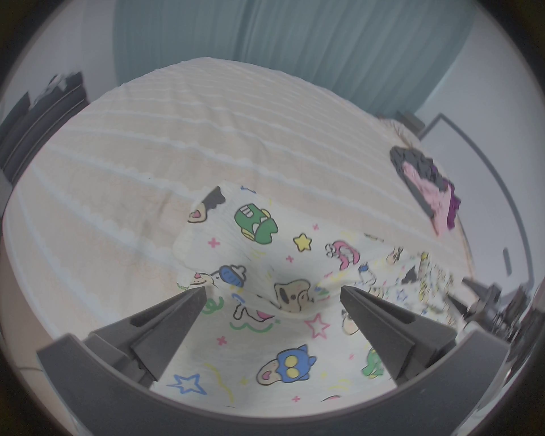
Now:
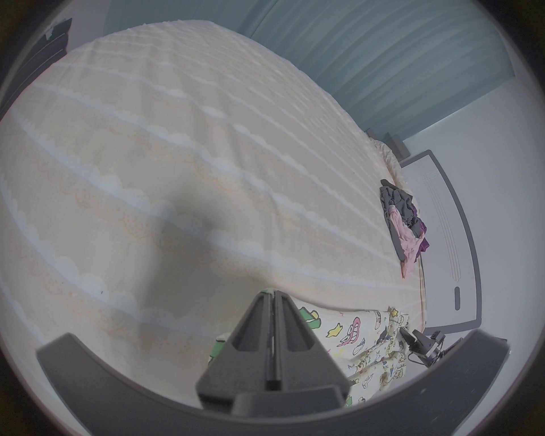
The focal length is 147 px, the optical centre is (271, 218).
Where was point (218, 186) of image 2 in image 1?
[222, 138]
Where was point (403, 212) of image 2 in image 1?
[419, 166]
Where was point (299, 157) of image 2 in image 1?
[285, 125]
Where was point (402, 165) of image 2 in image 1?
[419, 137]
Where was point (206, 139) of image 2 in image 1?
[215, 120]
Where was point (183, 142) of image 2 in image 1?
[201, 123]
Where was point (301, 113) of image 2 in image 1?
[289, 102]
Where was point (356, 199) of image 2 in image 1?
[352, 152]
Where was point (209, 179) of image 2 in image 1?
[216, 135]
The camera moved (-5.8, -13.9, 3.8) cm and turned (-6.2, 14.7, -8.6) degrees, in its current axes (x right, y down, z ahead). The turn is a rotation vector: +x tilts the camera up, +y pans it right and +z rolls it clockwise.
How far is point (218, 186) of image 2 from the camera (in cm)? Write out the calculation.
In image 1: (222, 138)
Lens distortion: too large to triangulate
Depth ~ 14.2 cm
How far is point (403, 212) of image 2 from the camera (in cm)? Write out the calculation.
In image 1: (419, 166)
Lens distortion: too large to triangulate
Depth ~ 46.8 cm
